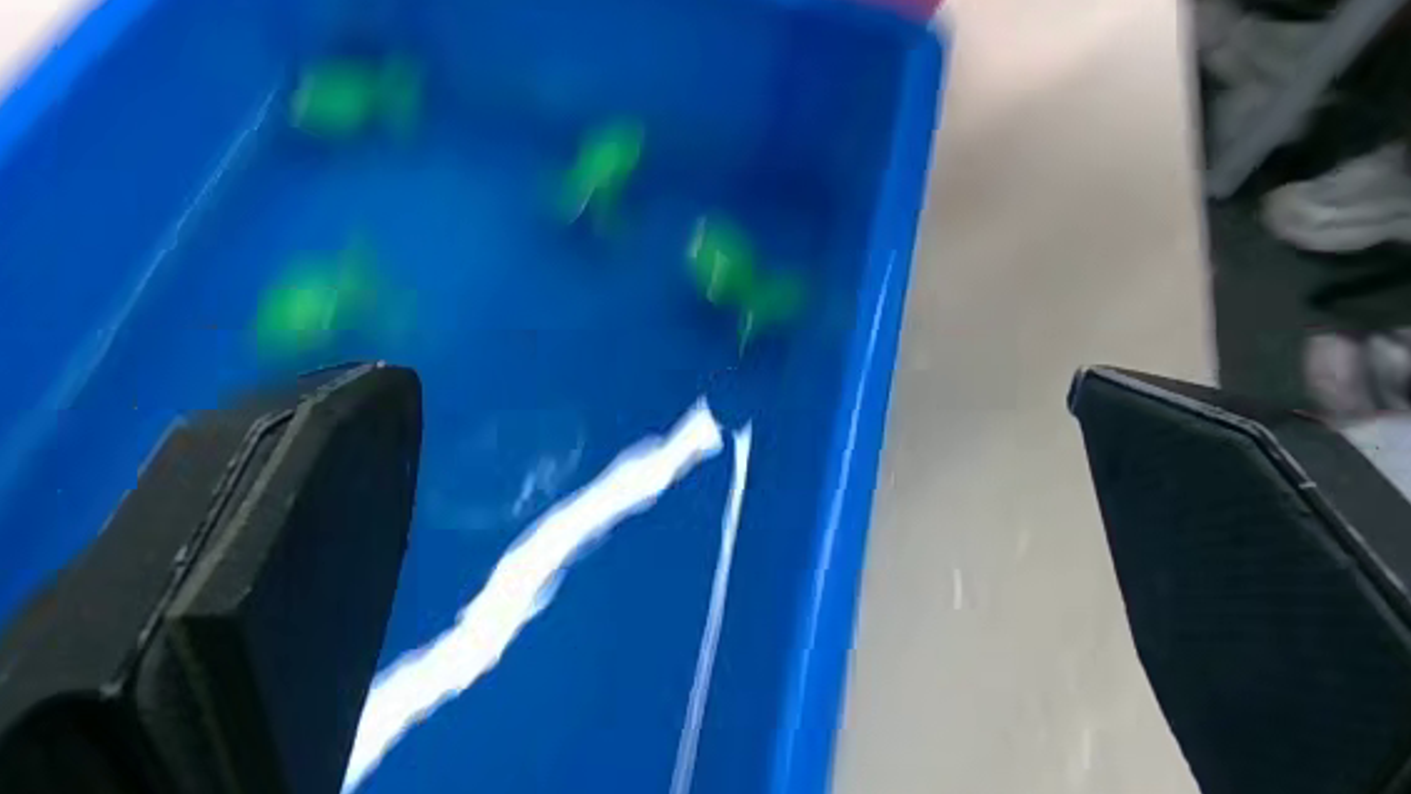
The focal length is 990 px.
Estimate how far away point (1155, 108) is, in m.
0.412
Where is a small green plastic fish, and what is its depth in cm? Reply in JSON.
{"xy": [600, 176], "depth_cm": 29.4}
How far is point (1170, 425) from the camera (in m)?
0.084
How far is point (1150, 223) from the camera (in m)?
0.372
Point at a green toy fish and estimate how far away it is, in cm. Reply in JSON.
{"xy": [343, 98], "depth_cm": 28.9}
